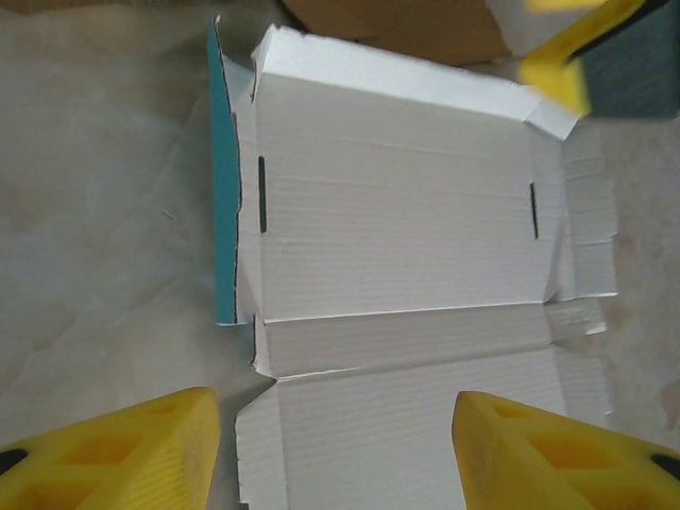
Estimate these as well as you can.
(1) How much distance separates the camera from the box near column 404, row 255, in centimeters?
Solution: Close to 24.9 cm.
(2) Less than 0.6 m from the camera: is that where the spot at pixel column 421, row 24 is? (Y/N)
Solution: Y
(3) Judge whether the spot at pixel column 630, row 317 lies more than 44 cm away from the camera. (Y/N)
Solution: N
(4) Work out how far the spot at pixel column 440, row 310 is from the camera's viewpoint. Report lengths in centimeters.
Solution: Maybe 24.9 cm.
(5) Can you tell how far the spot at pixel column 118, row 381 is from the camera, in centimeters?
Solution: About 17.3 cm from the camera.
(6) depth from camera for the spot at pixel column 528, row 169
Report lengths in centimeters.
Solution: Around 31.6 cm.
